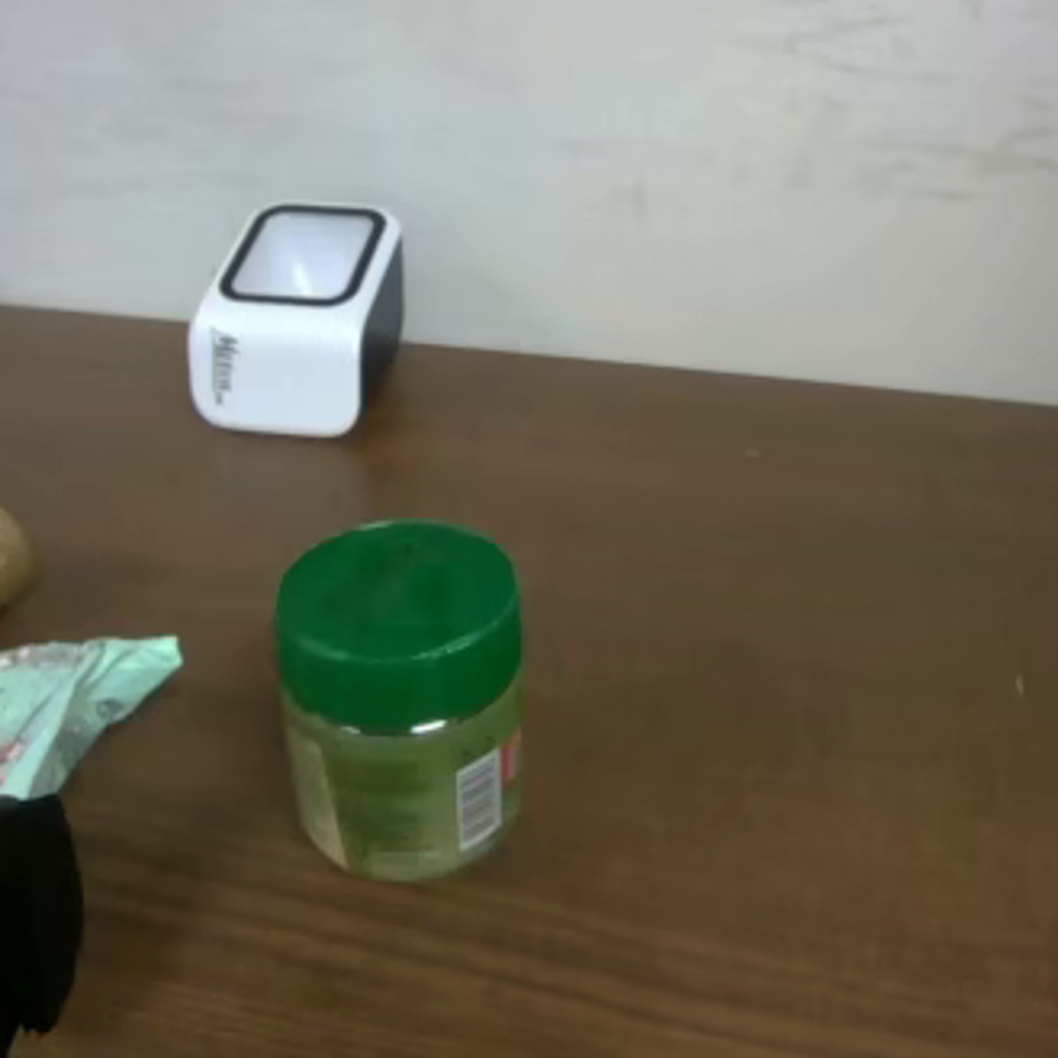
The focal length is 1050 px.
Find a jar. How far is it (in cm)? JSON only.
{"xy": [397, 619], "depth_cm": 27.2}
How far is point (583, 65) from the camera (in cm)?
56.1
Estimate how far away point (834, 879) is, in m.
0.304
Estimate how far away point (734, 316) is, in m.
0.612
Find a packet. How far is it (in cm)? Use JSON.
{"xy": [4, 731], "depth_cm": 29.5}
